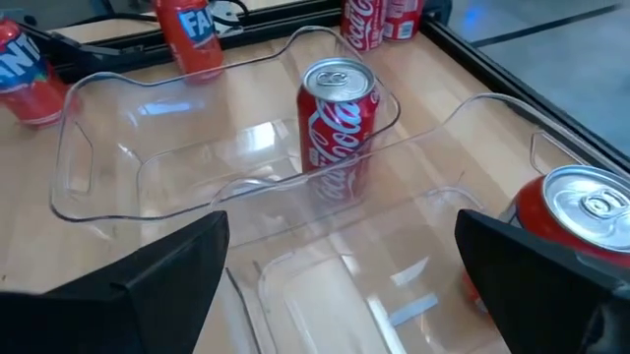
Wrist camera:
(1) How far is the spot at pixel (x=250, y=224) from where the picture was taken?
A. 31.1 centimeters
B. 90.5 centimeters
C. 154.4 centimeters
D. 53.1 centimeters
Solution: A
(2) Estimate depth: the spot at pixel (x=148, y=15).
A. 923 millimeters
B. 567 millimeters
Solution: B
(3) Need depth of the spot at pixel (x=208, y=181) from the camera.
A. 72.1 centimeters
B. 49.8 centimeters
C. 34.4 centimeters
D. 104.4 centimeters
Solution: C
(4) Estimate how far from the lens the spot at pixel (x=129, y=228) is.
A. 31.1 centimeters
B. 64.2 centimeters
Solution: A
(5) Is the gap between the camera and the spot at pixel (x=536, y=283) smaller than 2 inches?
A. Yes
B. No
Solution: B
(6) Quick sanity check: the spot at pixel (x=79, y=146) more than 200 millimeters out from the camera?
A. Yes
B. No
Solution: A
